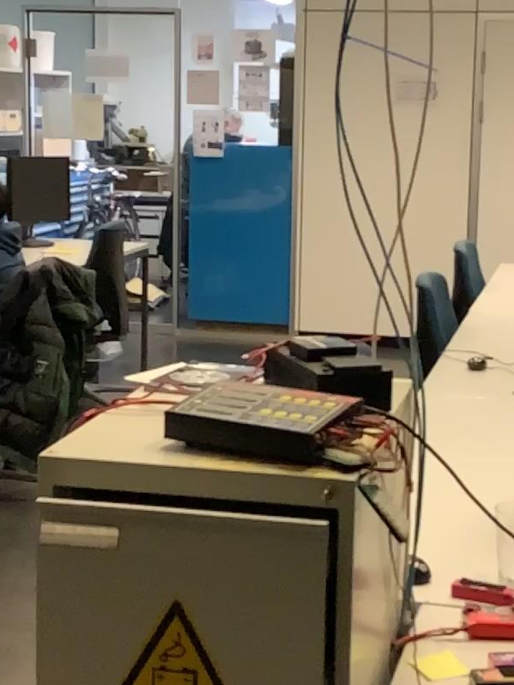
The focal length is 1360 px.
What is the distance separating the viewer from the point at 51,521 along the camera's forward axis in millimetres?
1727

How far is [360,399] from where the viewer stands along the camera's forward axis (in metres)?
1.99

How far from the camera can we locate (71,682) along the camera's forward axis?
1728 millimetres

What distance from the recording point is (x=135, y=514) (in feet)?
5.53

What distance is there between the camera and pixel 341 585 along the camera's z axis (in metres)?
1.73

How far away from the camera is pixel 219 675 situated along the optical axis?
5.51 feet

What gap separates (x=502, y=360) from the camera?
8.42 ft
